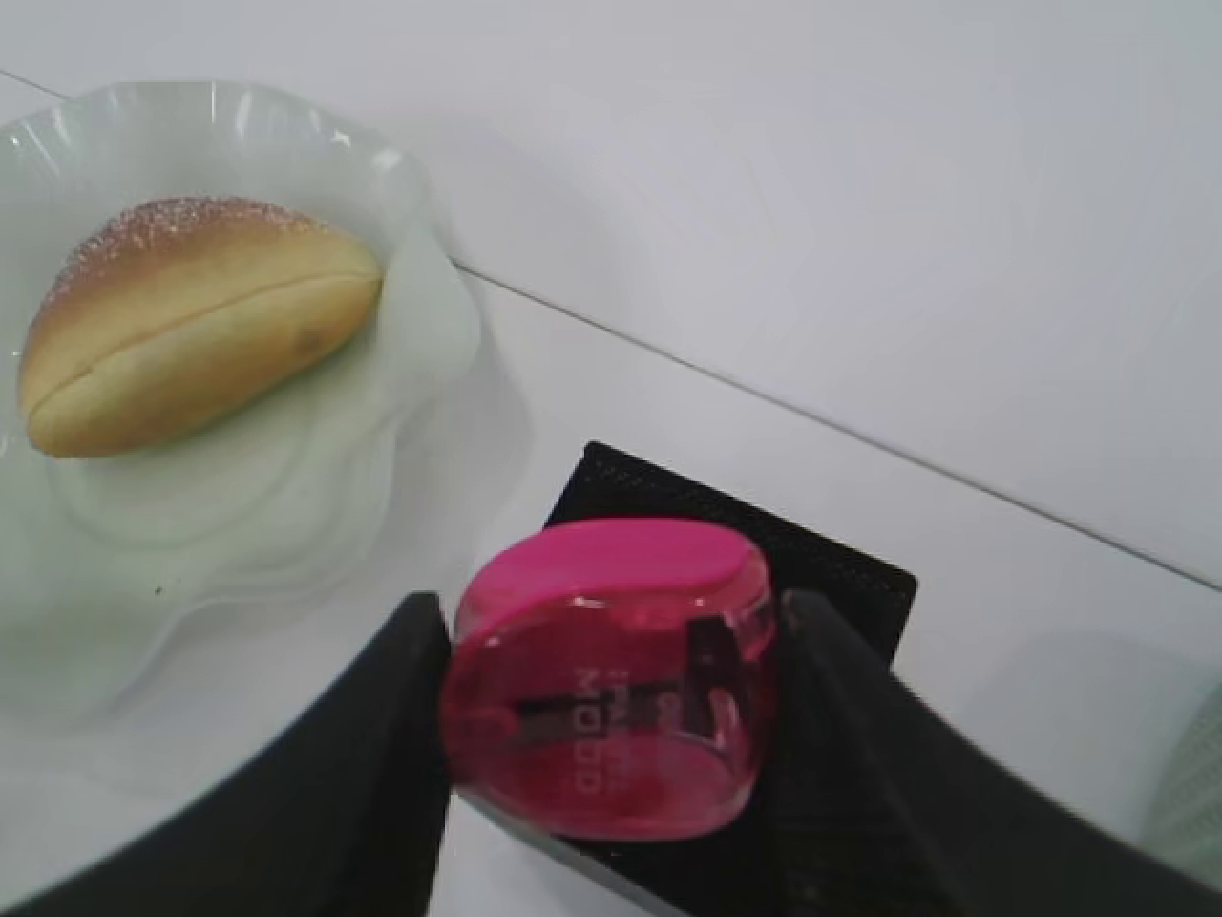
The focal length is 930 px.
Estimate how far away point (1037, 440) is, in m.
0.31
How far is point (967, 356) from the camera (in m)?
0.33
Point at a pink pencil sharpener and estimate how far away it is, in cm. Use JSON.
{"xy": [613, 686], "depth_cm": 10.7}
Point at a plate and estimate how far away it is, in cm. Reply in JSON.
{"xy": [392, 193], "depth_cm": 32.8}
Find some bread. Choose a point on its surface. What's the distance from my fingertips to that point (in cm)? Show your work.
Where the fingertips would meet: at (605, 619), depth: about 12.1 cm
Bread: at (193, 316), depth: about 28.7 cm
Ahead = object depth - fingertip depth = 28.7 - 12.1 = 16.6 cm
Right of the fingertips: about -12.7 cm
Down from the fingertips: about -5.8 cm
Straight-line distance = sqrt(ahead^2 + right^2 + down^2) = sqrt(16.6^2 + (-12.7)^2 + (-5.8)^2) = 21.7 cm
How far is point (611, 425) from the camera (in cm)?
32.2
